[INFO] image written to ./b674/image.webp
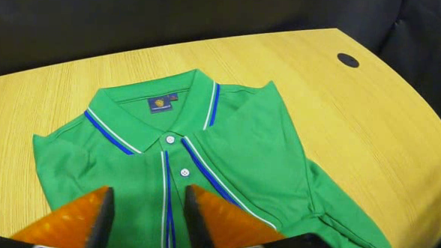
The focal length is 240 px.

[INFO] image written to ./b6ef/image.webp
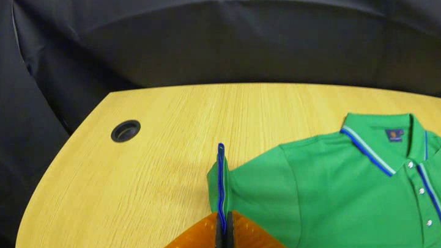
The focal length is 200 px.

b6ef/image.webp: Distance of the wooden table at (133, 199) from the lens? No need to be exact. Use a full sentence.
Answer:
In camera coordinates, the wooden table at (133, 199) has a depth of 18 cm.
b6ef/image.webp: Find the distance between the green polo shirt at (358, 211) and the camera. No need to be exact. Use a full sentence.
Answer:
From where the picture was taken, the green polo shirt at (358, 211) is about 13 cm away.
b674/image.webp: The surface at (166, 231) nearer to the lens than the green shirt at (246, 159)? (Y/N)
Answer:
Y
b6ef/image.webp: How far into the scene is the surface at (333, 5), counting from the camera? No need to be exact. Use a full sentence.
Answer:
The estimated depth of the surface at (333, 5) from the camera is 23 cm.
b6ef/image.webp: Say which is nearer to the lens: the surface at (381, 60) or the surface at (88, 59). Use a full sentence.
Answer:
Between the surface at (88, 59) and the surface at (381, 60), the nearer to the camera turns out to be the surface at (381, 60).
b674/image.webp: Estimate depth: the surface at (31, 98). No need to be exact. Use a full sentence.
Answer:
The range from the camera to the surface at (31, 98) is 25 cm.
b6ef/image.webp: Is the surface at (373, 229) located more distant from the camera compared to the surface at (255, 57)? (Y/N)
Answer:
N
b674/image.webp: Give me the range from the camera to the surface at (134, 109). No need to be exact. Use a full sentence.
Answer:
Along the camera's viewing axis, the surface at (134, 109) is 27 cm out.
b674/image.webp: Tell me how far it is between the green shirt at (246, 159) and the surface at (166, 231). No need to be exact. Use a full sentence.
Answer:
The distance from the green shirt at (246, 159) to the surface at (166, 231) is 11 cm.
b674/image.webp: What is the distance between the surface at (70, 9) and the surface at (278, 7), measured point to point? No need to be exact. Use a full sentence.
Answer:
In the real scene, the surface at (70, 9) and the surface at (278, 7) are separated by 38 cm, point to point.
